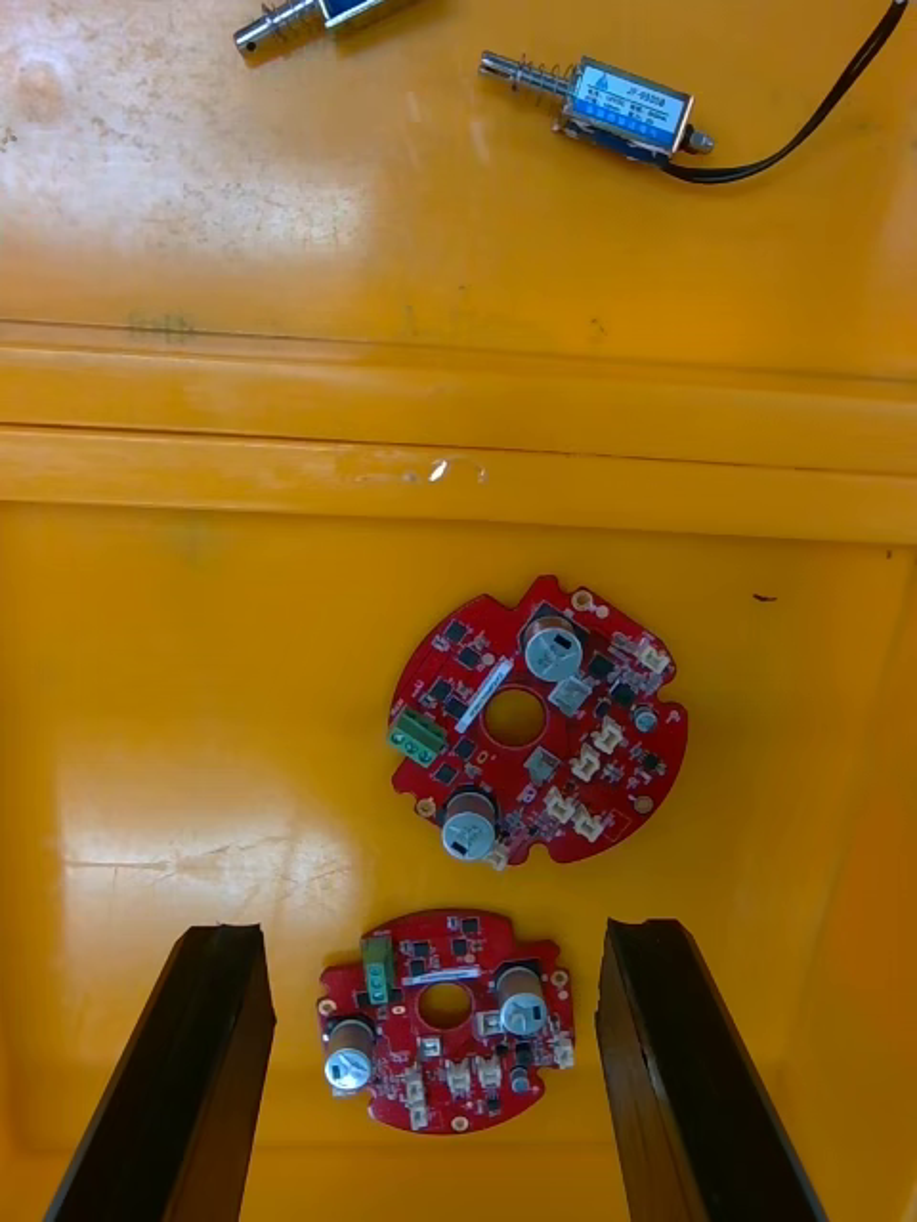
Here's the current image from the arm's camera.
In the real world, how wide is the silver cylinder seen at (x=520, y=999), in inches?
0.6

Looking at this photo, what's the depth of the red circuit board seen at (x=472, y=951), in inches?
10.4

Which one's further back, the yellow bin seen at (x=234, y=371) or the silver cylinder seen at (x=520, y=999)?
silver cylinder

